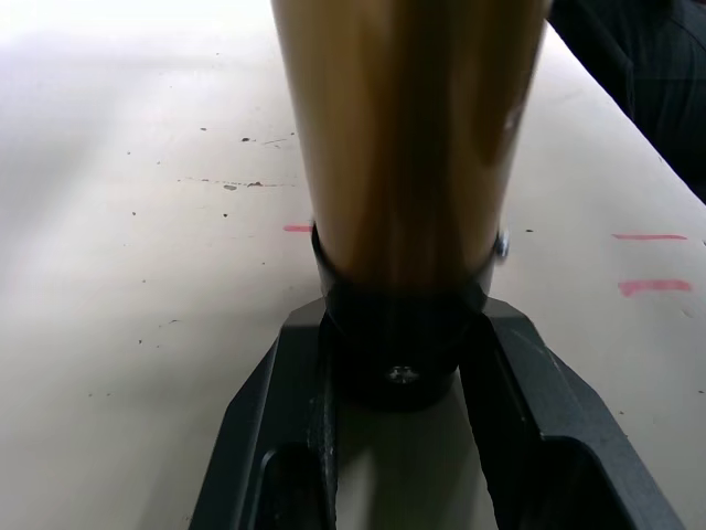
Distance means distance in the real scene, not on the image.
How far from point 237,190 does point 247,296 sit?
0.046 meters

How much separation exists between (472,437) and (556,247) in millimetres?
66

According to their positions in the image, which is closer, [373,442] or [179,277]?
[373,442]

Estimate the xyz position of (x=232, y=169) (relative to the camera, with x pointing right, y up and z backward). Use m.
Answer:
(-0.040, 0.033, -0.148)

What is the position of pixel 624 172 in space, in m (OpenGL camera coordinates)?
(0.101, 0.034, -0.156)

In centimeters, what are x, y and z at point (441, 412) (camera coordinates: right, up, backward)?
(1.9, -3.0, -8.9)

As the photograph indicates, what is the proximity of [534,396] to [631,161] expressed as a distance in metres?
0.141

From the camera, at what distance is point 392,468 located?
8.2 centimetres

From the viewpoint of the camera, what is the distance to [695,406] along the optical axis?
0.300ft

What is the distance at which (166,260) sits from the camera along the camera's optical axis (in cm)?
11.9

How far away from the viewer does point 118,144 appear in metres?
0.158

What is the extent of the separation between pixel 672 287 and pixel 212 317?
0.122 m

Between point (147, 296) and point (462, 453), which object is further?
point (147, 296)

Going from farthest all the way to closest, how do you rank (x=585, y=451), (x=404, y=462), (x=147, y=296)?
(x=147, y=296)
(x=404, y=462)
(x=585, y=451)

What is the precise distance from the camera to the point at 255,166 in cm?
15.0

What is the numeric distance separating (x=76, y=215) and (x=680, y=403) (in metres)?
0.166

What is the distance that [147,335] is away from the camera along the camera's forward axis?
10.1 centimetres

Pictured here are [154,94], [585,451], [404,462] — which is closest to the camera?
[585,451]

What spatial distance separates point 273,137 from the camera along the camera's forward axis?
163 mm

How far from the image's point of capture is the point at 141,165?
150 mm

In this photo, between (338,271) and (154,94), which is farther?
(154,94)

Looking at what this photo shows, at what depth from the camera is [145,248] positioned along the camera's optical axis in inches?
4.81

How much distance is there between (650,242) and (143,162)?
6.57 inches
